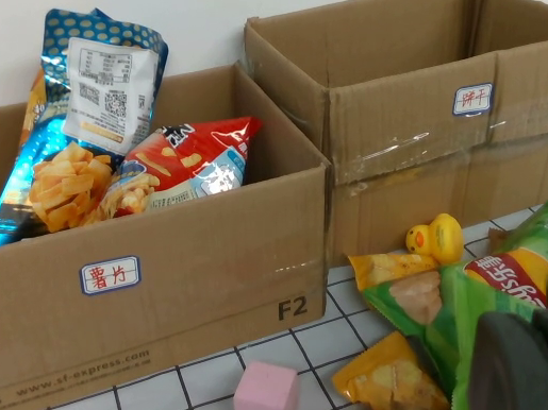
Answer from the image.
Prompt: So how far away from us is the green bag at column 513, row 273 in this picture? I need it in millimetres.
Response: 466 millimeters

Prompt: Say the depth of point column 212, row 9. I need it in millimetres.
Response: 609 millimeters

Prompt: How far does point column 6, row 207 lie from the point of view of this shot? I need it in millimetres.
Response: 485 millimeters

Prompt: Quick one: depth of point column 161, row 248? I need it in millimetres.
Response: 433 millimeters

Prompt: Along the viewing direction, how far away is point column 545, row 144? I need it in millimetres.
Response: 608 millimeters

Prompt: How far from the camera would you say point column 82, row 351 is? I need it in millimetres.
Response: 457 millimeters

Prompt: How far from the green bag at column 513, row 273 is point column 6, row 207? I need it in millimetres.
Response: 376 millimeters

